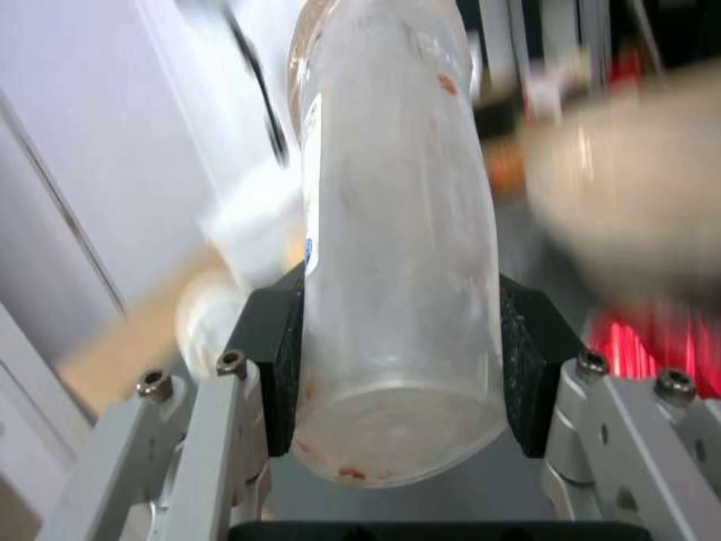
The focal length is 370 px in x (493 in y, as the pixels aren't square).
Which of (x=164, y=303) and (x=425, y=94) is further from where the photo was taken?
(x=164, y=303)

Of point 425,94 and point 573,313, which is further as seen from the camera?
point 573,313

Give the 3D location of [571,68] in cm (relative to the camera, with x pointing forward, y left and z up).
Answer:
(106.2, -62.2, 44.7)

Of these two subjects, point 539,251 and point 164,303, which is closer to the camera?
point 539,251

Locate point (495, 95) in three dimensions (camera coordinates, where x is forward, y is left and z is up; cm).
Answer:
(58.1, -21.5, 21.1)

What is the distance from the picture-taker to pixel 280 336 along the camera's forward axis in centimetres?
9.5

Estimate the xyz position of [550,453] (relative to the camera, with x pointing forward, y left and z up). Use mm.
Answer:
(94, -49, -36)

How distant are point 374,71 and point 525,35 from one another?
1.273 metres

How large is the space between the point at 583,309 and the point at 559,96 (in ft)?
2.970

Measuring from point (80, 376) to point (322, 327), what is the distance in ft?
2.468

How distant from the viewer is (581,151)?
1.153 ft

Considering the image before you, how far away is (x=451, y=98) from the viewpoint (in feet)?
0.423

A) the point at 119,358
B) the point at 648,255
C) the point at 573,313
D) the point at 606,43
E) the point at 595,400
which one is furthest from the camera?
the point at 606,43

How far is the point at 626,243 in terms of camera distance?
0.772ft

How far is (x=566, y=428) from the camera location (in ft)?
0.289

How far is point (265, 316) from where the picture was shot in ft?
0.336

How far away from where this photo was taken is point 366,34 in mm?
135

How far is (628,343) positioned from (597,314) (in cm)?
11.4

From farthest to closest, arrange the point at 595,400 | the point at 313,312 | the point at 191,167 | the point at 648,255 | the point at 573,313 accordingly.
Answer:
the point at 191,167 → the point at 573,313 → the point at 648,255 → the point at 313,312 → the point at 595,400

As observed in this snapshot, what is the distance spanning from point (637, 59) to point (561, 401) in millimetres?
2648

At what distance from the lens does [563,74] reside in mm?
1070

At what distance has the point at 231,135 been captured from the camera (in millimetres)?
1171

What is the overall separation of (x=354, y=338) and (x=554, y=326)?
0.055 metres
